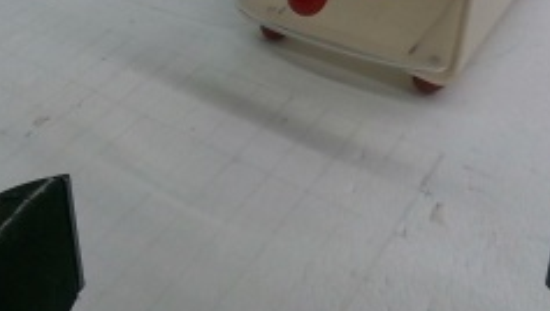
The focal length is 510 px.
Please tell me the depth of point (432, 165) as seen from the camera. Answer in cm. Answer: 21 cm
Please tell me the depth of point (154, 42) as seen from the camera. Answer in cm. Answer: 30 cm
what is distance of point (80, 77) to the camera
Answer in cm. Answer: 28 cm
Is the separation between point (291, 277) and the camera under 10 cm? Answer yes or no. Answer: No
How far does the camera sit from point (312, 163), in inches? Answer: 9 in
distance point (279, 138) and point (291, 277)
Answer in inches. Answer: 3 in
